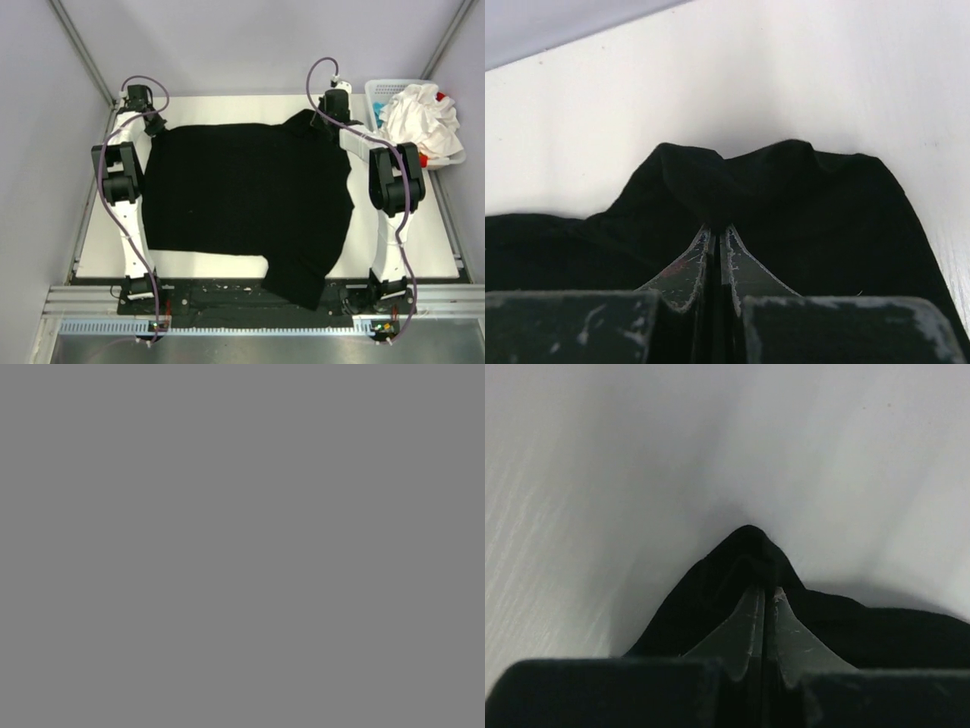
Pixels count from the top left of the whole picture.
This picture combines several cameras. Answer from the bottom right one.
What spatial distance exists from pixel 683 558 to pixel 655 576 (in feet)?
0.045

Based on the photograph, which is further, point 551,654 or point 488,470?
point 551,654

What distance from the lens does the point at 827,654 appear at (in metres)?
0.078

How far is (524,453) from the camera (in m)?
0.135

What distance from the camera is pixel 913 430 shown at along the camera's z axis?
163 mm

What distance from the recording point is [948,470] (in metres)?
0.173

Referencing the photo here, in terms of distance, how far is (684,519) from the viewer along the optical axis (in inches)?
6.00

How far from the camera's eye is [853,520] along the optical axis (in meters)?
0.169

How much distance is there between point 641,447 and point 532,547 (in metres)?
0.055

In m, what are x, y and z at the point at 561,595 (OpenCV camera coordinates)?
(-0.065, 0.019, 0.150)

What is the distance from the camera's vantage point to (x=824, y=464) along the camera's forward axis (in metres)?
0.159

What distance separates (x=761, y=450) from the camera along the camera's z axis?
0.498 ft

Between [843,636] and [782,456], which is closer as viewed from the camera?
[782,456]

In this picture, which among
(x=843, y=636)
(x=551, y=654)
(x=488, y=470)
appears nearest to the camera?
(x=488, y=470)

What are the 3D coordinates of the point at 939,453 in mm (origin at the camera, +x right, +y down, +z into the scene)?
(104, -46, 170)

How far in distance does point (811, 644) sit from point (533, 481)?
0.372 ft

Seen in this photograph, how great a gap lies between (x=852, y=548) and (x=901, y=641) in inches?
2.43
